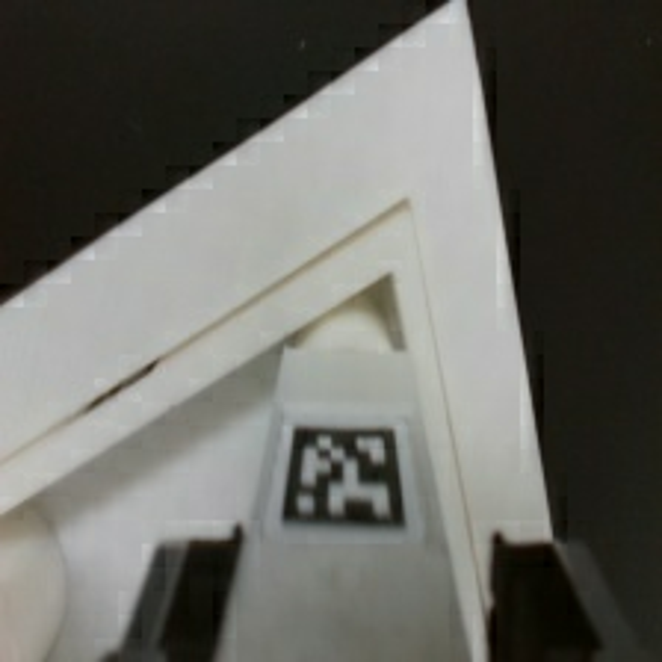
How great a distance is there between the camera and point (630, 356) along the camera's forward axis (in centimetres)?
15.4

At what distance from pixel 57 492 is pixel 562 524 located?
17.1cm

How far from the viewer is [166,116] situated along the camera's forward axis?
140 millimetres

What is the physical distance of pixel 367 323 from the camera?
0.414 ft

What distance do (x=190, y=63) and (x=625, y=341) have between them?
0.478 feet

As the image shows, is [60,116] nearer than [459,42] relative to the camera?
No

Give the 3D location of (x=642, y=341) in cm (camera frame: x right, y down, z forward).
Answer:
(10.0, 0.3, 15.3)

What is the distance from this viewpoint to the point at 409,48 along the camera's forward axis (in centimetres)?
11.2

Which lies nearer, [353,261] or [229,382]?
[353,261]

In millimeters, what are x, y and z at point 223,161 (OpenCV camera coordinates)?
(-28, -23, 115)

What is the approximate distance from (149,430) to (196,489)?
0.019m

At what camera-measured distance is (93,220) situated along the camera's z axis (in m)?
0.144

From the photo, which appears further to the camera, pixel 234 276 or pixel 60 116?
pixel 60 116

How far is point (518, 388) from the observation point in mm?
124

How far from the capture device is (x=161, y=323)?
121 mm

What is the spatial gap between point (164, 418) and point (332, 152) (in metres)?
0.078

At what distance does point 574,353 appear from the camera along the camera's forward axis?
0.502ft

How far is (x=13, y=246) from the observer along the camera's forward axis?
14.4cm

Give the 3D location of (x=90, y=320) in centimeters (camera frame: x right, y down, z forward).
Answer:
(-6.3, -0.1, 12.0)

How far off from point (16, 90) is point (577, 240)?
17.3 centimetres

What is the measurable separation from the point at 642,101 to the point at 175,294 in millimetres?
140
